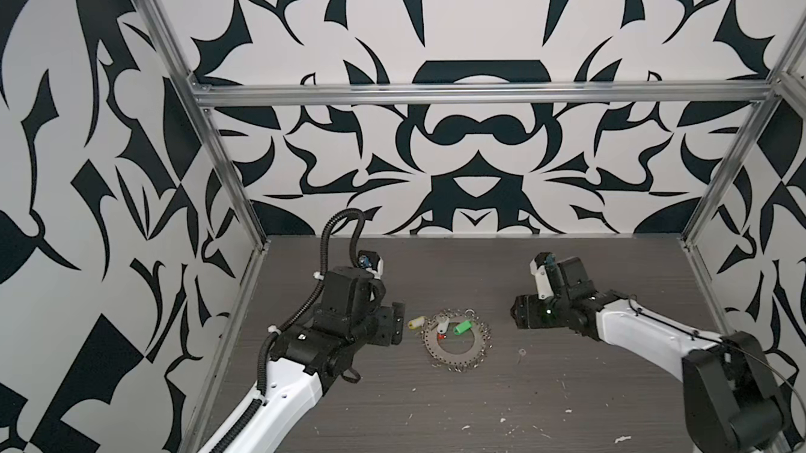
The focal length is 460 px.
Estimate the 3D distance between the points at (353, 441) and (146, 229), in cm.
55.0
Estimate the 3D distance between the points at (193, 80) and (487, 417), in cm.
90.5
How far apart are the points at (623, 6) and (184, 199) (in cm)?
95.0
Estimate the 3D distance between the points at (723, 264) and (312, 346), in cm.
104.0
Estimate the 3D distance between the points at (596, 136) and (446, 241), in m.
0.457
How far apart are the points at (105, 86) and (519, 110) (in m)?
0.758
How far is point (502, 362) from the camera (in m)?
0.985
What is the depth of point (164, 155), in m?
0.883
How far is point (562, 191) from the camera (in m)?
1.170
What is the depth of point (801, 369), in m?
0.890
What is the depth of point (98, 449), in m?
0.714
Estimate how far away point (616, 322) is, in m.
0.655
